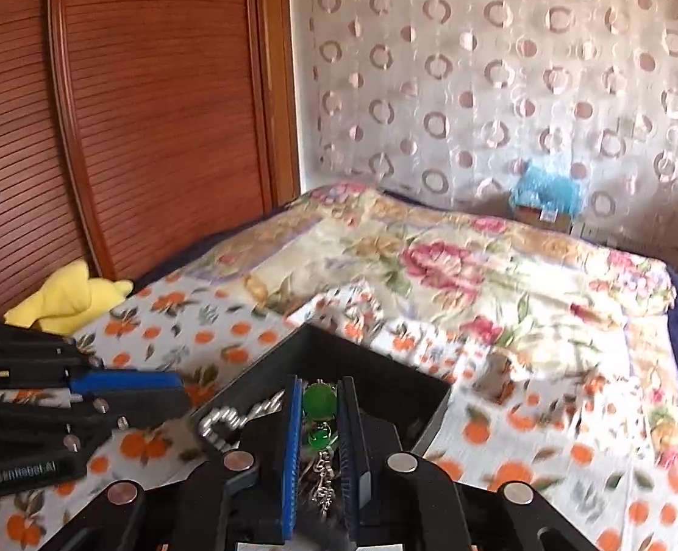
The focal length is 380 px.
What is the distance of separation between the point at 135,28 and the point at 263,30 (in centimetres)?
52.0

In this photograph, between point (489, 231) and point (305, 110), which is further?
point (305, 110)

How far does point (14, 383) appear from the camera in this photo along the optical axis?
0.129 metres

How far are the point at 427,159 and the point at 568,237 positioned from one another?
3.384 ft

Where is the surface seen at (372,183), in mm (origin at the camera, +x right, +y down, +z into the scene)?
(207, -557, 2233)

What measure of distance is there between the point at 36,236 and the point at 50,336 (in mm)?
798

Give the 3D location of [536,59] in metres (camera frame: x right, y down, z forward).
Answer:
(0.981, -1.073, 1.442)

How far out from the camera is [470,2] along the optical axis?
1442mm

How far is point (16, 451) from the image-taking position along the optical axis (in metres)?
0.085

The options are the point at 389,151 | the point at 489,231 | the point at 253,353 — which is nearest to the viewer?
the point at 253,353

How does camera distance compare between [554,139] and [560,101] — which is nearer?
[560,101]

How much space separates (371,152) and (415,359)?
1686 millimetres

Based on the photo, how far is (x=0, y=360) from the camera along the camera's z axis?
4.78 inches

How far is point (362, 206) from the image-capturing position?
54.35 inches

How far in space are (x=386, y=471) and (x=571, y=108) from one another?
6.604 ft

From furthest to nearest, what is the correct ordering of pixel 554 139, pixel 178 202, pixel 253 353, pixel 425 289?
pixel 554 139 → pixel 178 202 → pixel 425 289 → pixel 253 353

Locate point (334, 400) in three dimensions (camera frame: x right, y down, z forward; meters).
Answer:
(-0.001, 0.038, 0.110)

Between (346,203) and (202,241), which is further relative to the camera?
(346,203)

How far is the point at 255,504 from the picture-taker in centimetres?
6.7

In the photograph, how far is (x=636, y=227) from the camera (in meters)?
1.473

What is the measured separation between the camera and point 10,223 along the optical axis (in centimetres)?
62.4

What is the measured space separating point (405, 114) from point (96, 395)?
82.04 inches

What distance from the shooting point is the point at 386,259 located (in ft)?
3.608
